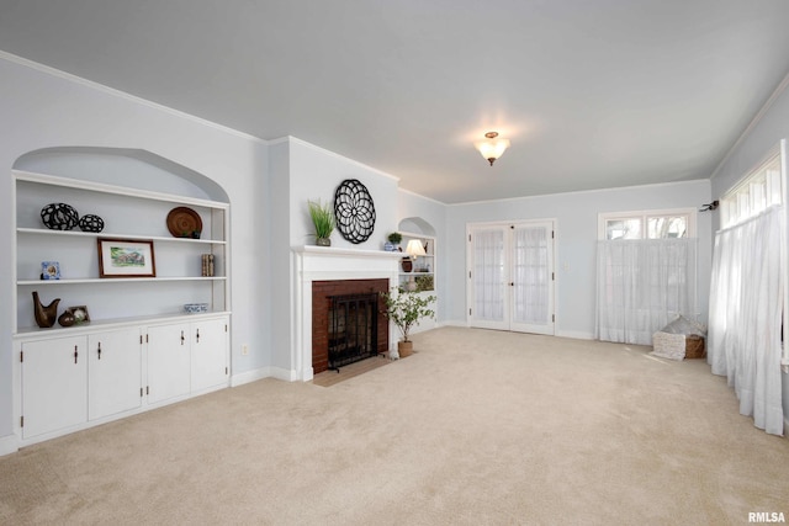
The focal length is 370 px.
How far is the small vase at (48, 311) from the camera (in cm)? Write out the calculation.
Edge pixels: (38, 292), (38, 326)
True size: about 25.2 cm
Size in the image = 326 - 292 = 34 px
Distance from the camera = focal length * true size / size in the image = 370 * 25.2 / 34 = 274.2 cm
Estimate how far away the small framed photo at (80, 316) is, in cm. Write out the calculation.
Edge pixels: (67, 311), (88, 311)
True size: about 16.8 cm
Size in the image = 88 - 67 = 21 px
Distance from the camera = focal length * true size / size in the image = 370 * 16.8 / 21 = 296.0 cm
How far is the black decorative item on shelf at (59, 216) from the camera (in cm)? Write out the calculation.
Edge pixels: (40, 216), (79, 216)
True size: about 29.9 cm
Size in the image = 79 - 40 = 39 px
Distance from the camera = focal length * true size / size in the image = 370 * 29.9 / 39 = 283.7 cm
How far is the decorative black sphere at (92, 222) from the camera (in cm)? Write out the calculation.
Edge pixels: (78, 223), (104, 223)
True size: about 21.5 cm
Size in the image = 104 - 78 = 26 px
Distance from the camera = focal length * true size / size in the image = 370 * 21.5 / 26 = 306.0 cm
